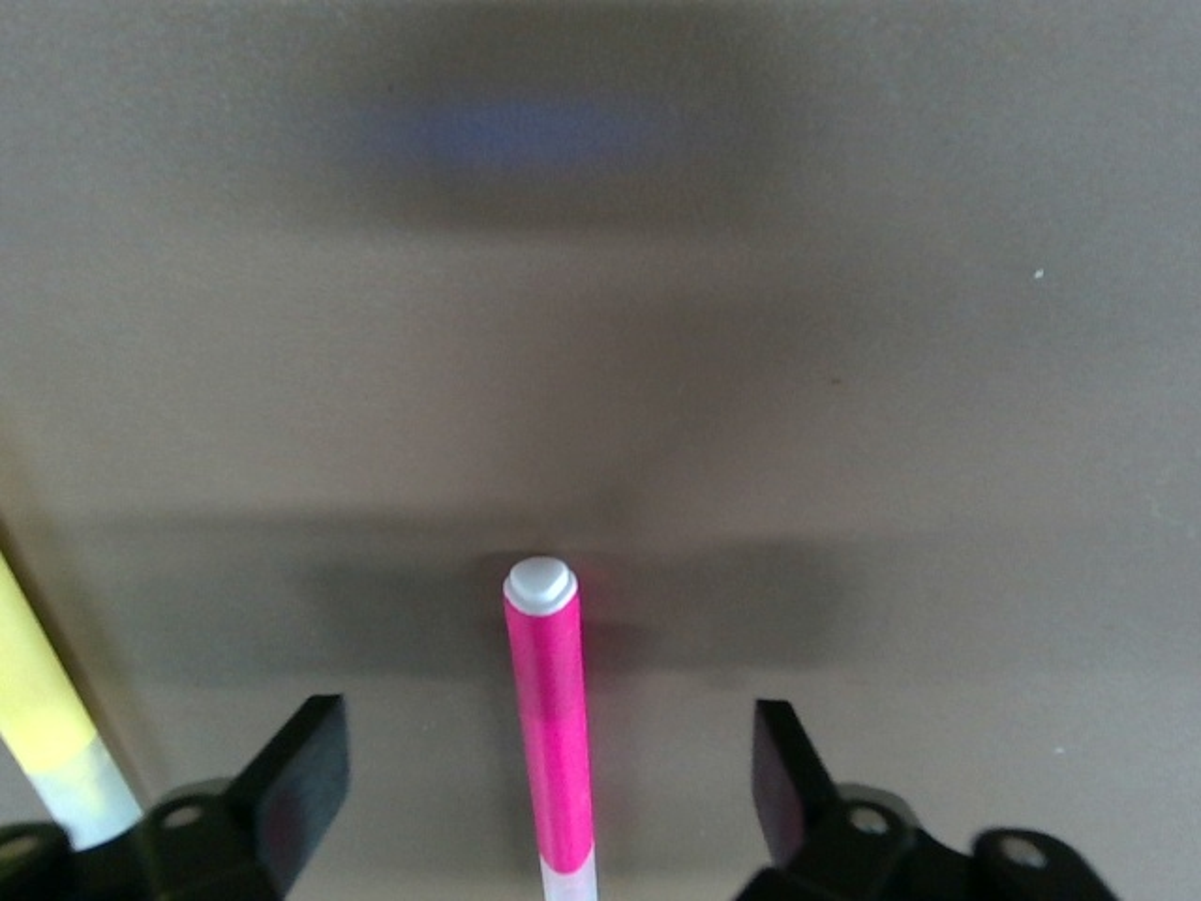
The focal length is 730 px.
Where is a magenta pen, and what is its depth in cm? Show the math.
Position in the image: (545, 712)
Edges: (522, 732), (587, 727)
Span in the image = sqrt((587 - 522)**2 + (732 - 727)**2) = 65 px
Physical span ~ 1.5 cm
Distance = focal length * physical span / span in the image = 730 * 1.5 / 65 = 16.8 cm
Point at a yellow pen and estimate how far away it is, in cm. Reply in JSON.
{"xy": [47, 734], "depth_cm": 16.9}
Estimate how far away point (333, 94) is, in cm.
11.2
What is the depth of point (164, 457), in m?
0.143
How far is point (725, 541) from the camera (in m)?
0.155
